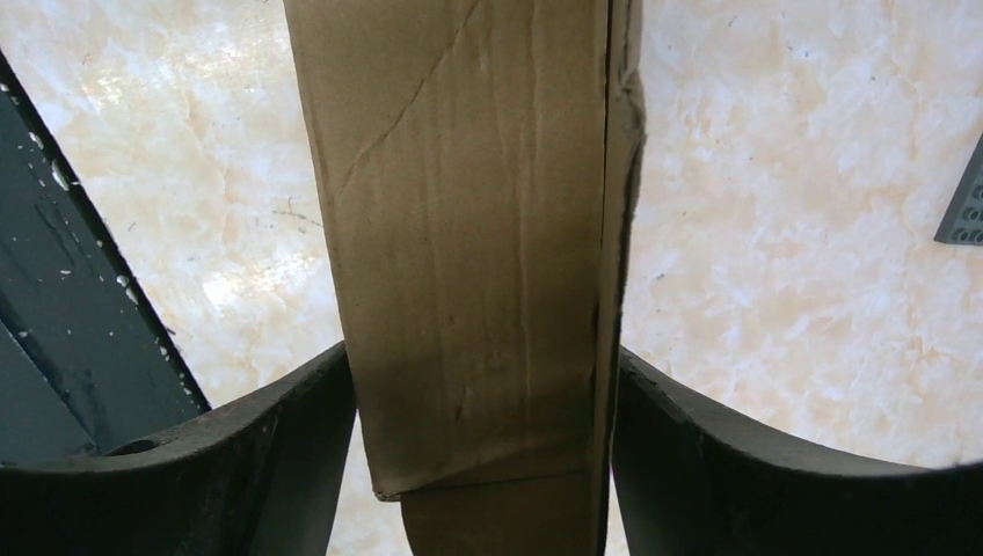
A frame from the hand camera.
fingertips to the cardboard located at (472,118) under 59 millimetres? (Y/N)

N

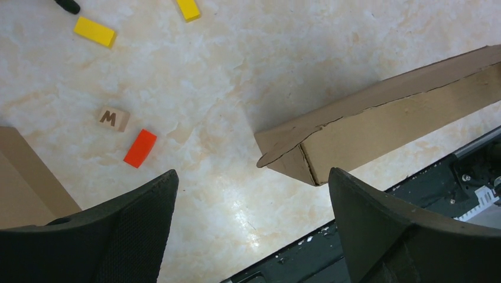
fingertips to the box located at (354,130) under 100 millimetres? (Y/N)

N

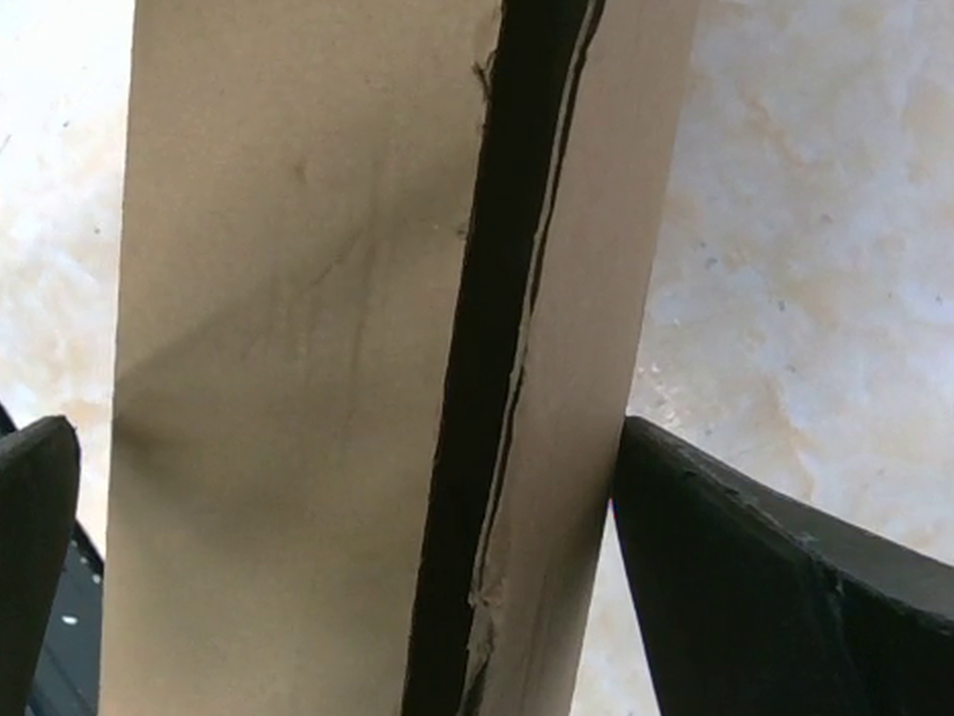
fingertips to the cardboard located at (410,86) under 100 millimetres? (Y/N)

Y

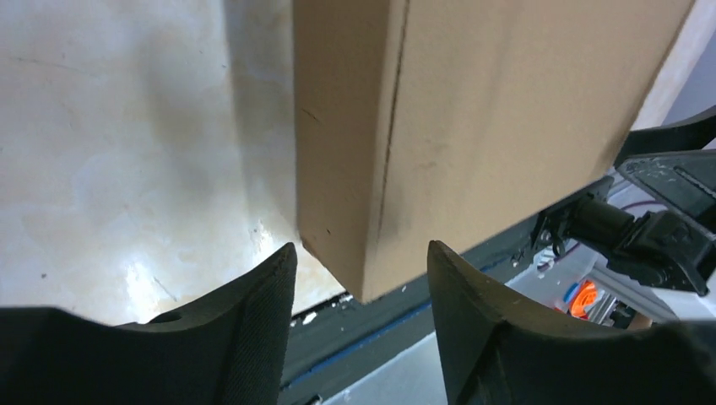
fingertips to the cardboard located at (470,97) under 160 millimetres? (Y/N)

Y

